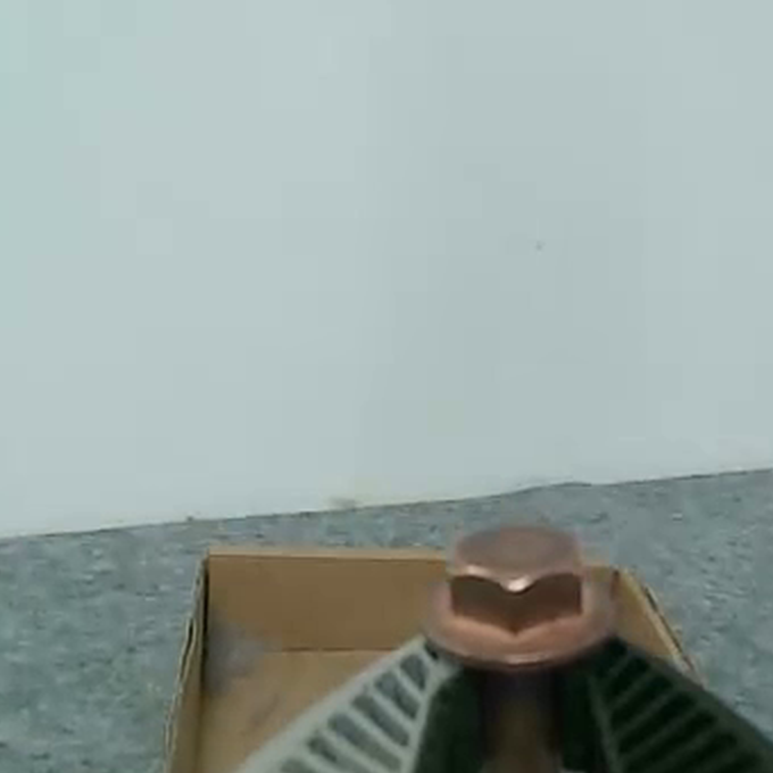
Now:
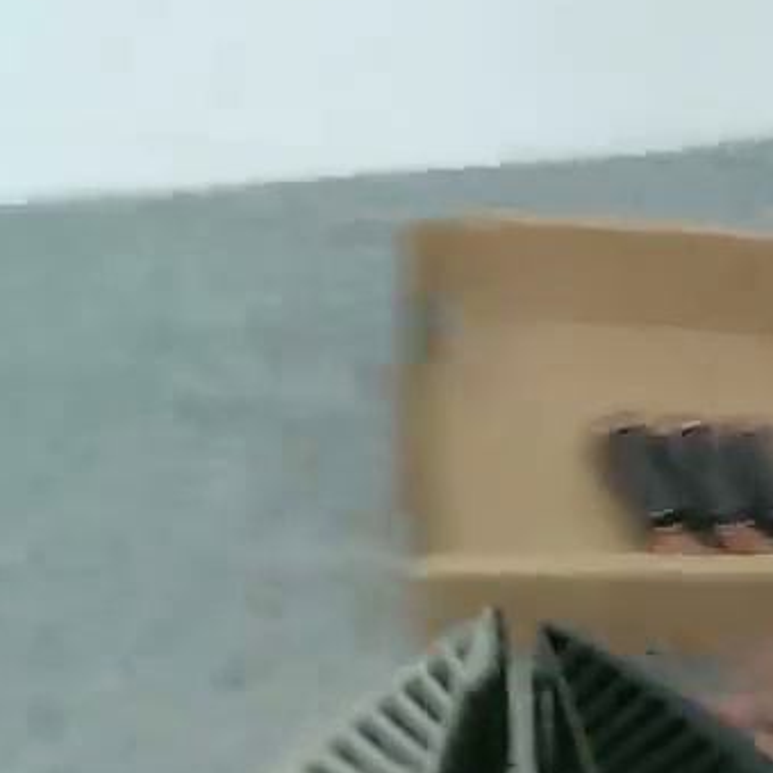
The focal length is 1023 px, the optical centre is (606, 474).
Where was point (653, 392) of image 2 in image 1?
hidden
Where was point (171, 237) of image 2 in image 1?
out of view
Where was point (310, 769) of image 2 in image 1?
on the gripper
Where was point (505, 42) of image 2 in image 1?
[332, 437]
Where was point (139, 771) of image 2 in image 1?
out of view
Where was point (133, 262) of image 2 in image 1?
out of view
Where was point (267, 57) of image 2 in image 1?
[98, 456]
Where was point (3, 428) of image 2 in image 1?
out of view
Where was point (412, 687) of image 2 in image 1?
on the gripper
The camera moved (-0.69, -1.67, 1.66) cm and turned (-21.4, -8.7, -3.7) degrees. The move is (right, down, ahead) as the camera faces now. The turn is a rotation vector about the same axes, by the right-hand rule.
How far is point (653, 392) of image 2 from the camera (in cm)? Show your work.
Same point in image 1: hidden, so can't triangulate
Depth by eye ~ 34.0 cm
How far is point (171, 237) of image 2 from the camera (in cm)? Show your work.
Same point in image 1: out of view, so can't triangulate
Depth by eye ~ 36.5 cm
